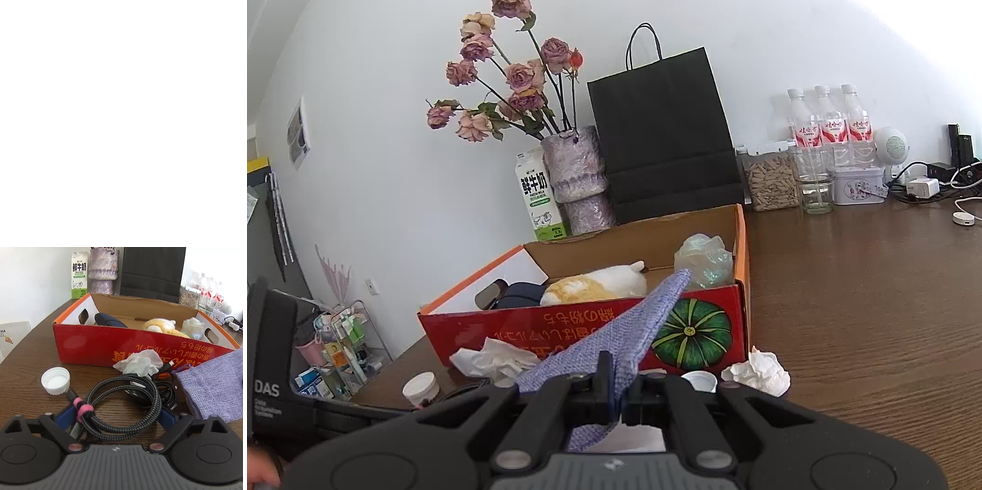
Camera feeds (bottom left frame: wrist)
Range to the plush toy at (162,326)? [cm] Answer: 22.5 centimetres
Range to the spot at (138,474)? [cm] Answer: 4.0 centimetres
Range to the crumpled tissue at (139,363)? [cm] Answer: 16.6 centimetres
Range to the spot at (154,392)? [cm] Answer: 13.6 centimetres
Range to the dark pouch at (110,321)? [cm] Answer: 23.7 centimetres
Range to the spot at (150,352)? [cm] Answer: 17.0 centimetres
